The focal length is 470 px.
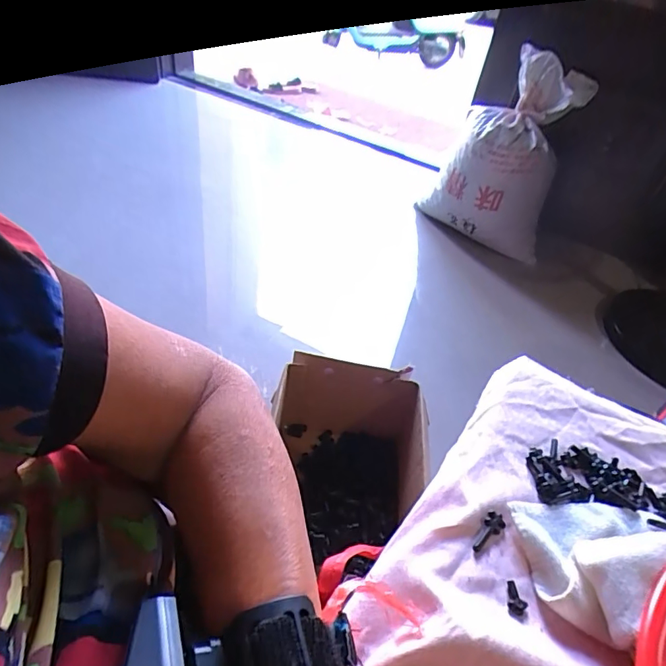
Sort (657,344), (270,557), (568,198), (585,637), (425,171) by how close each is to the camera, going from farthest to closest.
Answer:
(425,171) > (568,198) > (657,344) > (585,637) > (270,557)

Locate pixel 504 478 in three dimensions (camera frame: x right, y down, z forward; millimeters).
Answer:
(116, 98, 320)

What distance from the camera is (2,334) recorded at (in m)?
0.184

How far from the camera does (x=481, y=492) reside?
12.15 inches

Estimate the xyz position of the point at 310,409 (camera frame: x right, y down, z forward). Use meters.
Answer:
(-0.041, 0.141, 0.881)

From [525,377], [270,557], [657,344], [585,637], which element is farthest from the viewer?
[657,344]

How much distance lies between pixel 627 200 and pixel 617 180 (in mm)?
76

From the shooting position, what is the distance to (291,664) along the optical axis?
0.180 metres

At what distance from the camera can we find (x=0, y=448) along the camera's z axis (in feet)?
0.617

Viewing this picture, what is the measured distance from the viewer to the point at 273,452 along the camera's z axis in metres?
0.260

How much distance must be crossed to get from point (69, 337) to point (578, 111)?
1394 millimetres

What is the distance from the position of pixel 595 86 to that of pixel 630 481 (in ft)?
3.940

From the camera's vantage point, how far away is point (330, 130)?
1.848 metres

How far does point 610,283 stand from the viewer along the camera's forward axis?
1506mm

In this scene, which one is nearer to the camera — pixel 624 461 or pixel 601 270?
pixel 624 461

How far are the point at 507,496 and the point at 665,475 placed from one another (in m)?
0.127

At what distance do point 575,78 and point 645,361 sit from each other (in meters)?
0.729

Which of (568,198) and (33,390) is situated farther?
(568,198)

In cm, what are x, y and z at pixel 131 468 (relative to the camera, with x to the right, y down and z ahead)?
(-11.9, 8.0, 27.9)

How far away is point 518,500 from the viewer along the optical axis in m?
0.307

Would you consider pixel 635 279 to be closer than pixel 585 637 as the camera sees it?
No

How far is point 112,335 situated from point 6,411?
0.058 m

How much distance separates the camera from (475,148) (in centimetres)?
126.5
